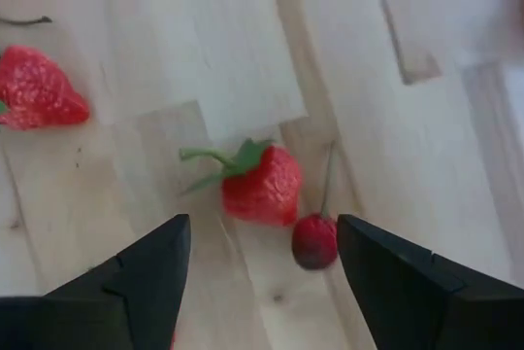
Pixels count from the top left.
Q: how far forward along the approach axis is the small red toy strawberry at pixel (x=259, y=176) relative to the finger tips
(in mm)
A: 8
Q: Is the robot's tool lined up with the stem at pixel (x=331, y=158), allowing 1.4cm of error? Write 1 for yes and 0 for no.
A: 0
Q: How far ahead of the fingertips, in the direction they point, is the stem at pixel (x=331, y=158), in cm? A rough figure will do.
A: 3
